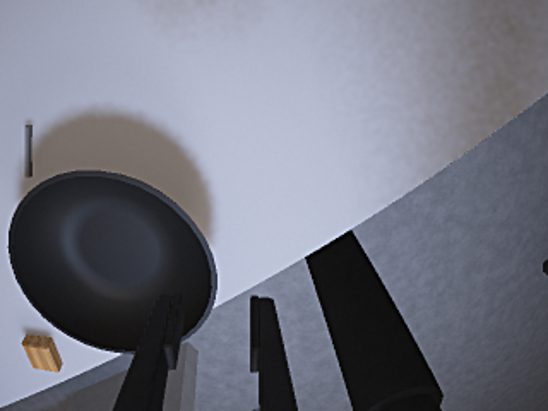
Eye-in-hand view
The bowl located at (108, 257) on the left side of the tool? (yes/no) yes
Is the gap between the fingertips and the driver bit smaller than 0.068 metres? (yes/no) no
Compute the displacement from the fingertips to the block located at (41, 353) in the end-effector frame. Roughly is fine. 0.16 metres left, 0.16 metres down, 0.08 metres forward
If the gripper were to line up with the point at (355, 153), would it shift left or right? right
